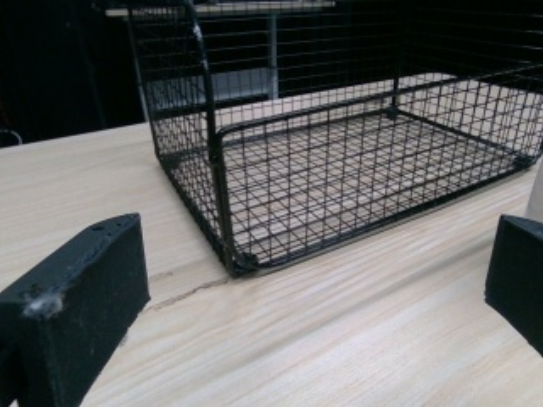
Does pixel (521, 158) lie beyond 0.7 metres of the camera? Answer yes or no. No.
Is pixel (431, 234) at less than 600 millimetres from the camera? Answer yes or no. Yes.
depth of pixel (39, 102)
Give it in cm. Roughly 176.1 centimetres.
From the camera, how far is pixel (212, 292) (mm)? Roughly 224 millimetres.
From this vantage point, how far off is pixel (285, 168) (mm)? Roughly 366 millimetres.
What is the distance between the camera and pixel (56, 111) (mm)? Roughly 1781 millimetres.
